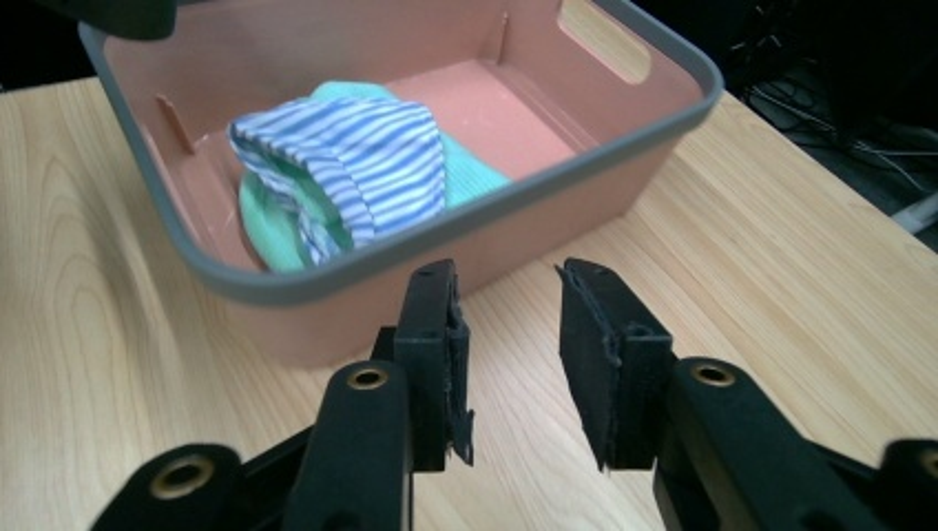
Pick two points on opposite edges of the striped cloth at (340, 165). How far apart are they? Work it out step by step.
True size ≈ 9.2 cm
Edges: (273, 193), (435, 126)
Size in the image = √((435 - 273)² + (193 - 126)²) = 175 px
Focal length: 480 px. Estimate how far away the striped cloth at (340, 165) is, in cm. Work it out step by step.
Distance from the camera = focal length · true size / size in the image = 480 · 9.2 / 175 = 25.2 cm
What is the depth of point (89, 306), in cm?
23.2
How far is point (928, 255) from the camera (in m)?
0.326
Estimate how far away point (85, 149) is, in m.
0.286
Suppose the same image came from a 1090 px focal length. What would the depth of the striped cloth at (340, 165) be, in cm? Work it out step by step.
Distance from the camera = focal length · true size / size in the image = 1090 · 9.2 / 175 = 57.3 cm
